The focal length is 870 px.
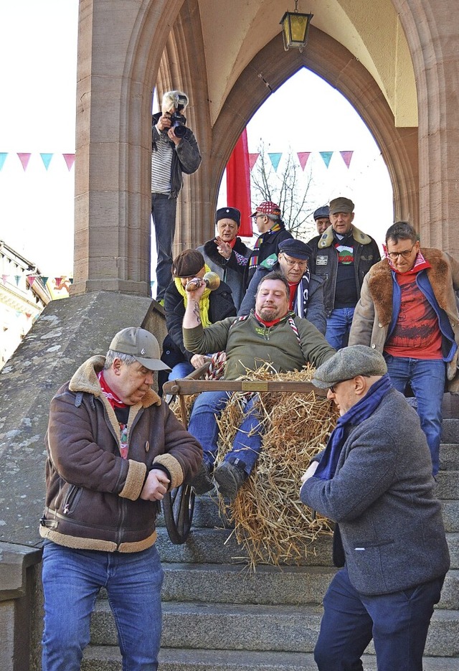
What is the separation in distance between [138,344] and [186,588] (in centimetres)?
157

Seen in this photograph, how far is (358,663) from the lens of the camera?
3262mm

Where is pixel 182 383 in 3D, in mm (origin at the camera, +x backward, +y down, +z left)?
(-4258, 235, 230)

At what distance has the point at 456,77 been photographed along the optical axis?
7605 mm

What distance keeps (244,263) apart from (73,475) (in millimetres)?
4229

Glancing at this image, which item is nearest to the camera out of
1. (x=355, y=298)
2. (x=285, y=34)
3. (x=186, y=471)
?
(x=186, y=471)

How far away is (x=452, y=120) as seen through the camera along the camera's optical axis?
7574 millimetres

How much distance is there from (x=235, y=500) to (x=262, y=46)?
11.4m

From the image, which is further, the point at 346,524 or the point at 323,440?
the point at 323,440

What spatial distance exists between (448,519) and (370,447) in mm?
2060

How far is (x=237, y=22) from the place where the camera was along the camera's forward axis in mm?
13445

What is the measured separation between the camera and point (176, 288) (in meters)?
6.00

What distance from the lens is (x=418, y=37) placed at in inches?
307

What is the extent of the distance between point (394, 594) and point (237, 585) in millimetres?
1542

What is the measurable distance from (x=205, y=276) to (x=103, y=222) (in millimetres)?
1719

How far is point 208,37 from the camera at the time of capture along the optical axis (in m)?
13.3

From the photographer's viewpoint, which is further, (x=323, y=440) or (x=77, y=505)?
(x=323, y=440)

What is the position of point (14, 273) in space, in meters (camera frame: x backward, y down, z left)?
(-31.62, -2.24, 7.81)

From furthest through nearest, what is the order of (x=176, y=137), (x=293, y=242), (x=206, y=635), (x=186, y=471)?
(x=176, y=137), (x=293, y=242), (x=206, y=635), (x=186, y=471)

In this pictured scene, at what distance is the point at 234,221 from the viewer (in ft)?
23.6

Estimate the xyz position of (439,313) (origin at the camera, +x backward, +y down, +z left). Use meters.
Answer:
(-5.33, -0.13, -1.29)

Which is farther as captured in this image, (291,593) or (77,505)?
(291,593)

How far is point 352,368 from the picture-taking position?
317cm
